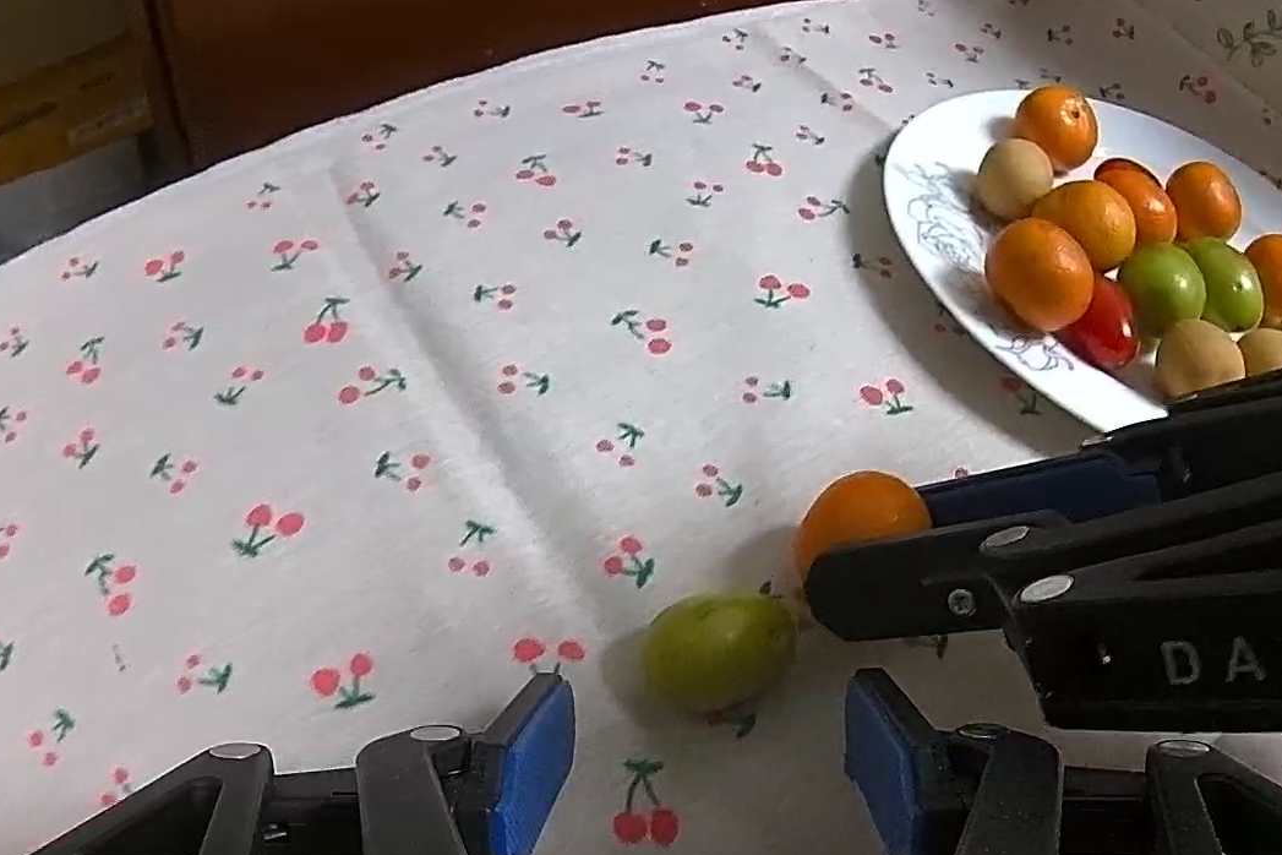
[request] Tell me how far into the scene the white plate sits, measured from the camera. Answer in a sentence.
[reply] Its depth is about 29.8 cm.
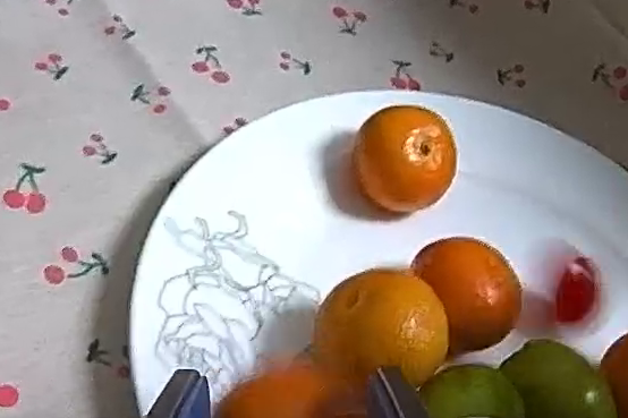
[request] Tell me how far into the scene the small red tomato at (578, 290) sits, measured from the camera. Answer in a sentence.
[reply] Its depth is about 26.2 cm.
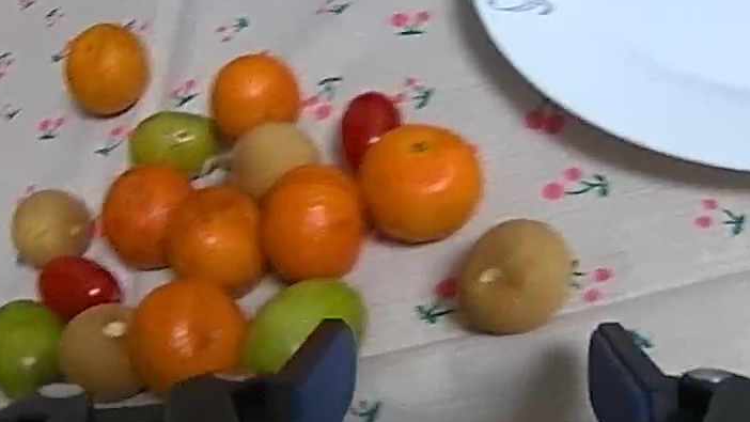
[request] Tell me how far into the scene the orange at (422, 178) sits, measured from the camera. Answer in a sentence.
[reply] Its depth is about 20.8 cm.
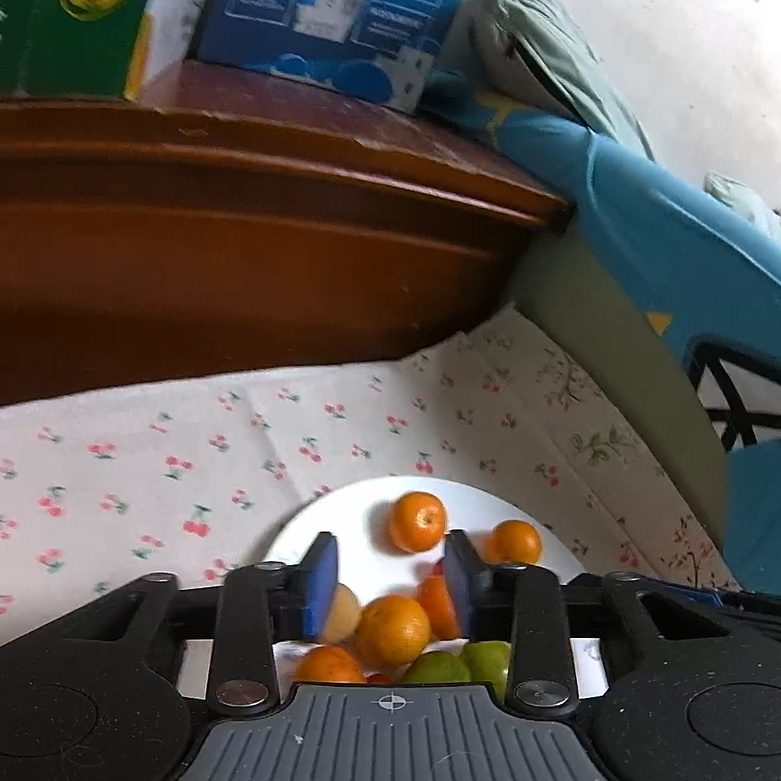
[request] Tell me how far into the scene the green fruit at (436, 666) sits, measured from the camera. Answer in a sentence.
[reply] Its depth is about 20.2 cm.
